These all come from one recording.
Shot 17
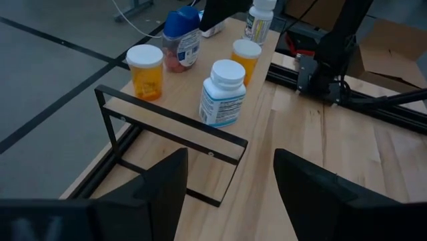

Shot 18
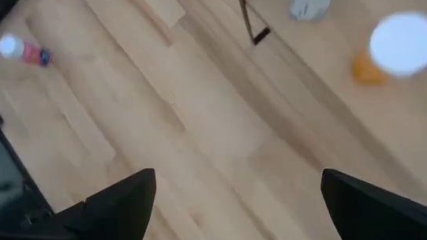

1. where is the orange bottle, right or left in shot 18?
right
